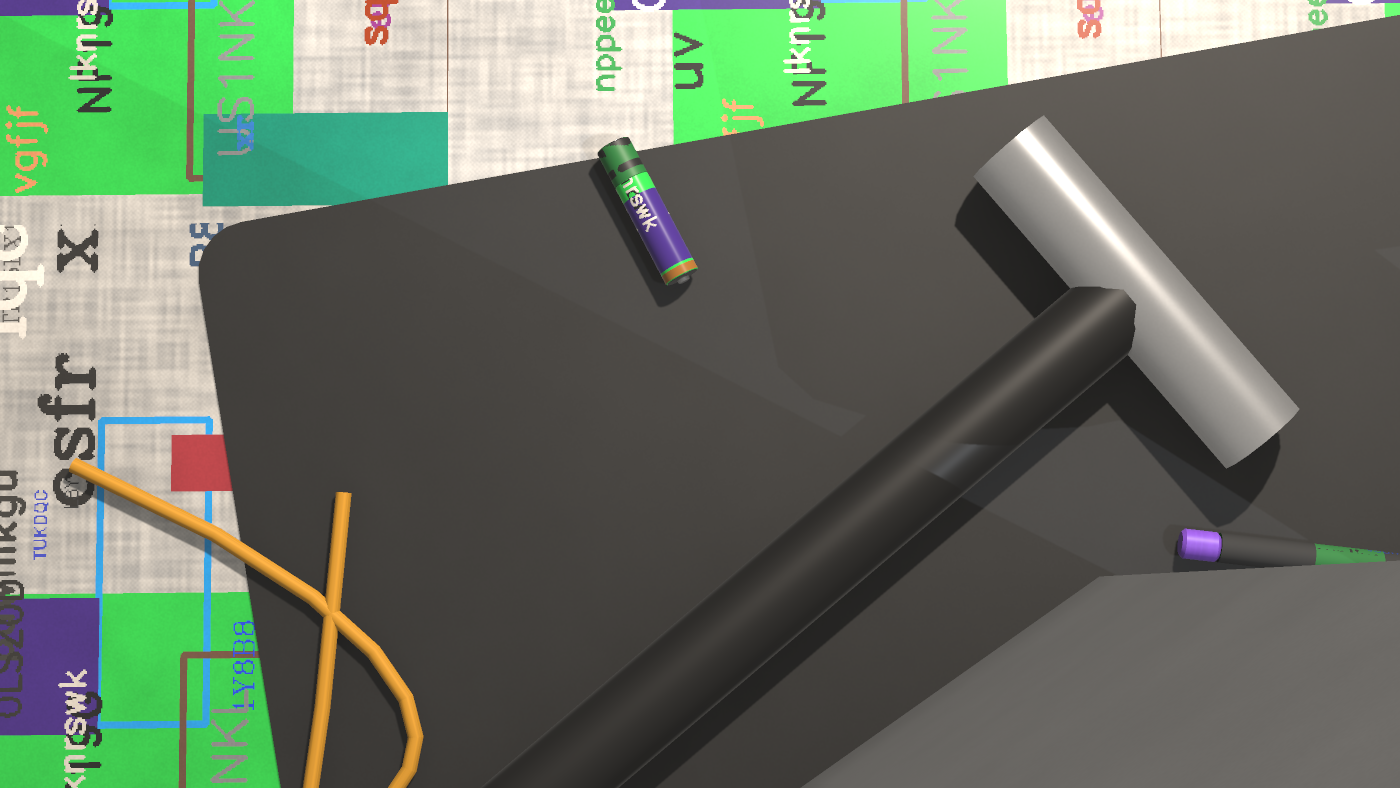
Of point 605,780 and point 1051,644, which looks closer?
point 1051,644

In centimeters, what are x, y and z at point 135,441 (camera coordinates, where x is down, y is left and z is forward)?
(1.4, 16.4, 63.9)

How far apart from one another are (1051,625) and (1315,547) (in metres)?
0.087

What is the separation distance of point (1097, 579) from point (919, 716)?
0.232ft

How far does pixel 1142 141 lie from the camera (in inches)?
25.47

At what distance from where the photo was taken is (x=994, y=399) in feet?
2.015

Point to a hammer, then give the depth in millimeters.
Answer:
(937, 459), 613 millimeters

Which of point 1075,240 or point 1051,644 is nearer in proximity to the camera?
point 1051,644

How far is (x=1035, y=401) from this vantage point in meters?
0.615

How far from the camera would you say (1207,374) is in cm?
61.4

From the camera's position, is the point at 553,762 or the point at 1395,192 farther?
the point at 1395,192

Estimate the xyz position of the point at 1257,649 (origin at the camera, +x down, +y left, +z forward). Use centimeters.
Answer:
(4.3, -9.4, 37.1)

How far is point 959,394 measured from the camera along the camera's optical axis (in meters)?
0.619

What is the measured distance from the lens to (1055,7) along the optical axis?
65.1cm

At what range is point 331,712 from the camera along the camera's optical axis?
0.632m

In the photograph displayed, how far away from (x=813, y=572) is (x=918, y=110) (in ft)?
0.466

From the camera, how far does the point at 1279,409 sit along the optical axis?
61.5cm

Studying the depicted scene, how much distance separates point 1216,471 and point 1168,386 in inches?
1.37
